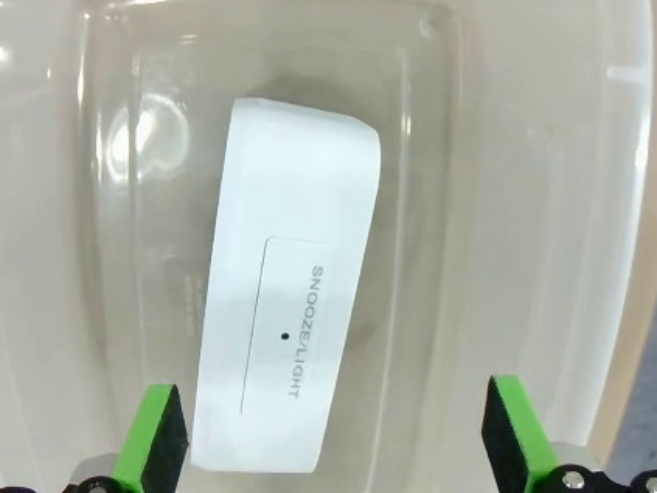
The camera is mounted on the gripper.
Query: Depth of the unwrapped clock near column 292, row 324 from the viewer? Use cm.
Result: 20 centimetres
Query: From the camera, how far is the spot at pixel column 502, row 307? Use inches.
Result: 9 inches
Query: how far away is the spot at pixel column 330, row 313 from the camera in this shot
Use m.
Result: 0.20 metres
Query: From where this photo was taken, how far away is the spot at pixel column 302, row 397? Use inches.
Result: 8 inches
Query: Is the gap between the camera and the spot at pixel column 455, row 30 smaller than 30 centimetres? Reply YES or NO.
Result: YES
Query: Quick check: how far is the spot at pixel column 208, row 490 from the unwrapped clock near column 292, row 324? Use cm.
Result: 15 centimetres
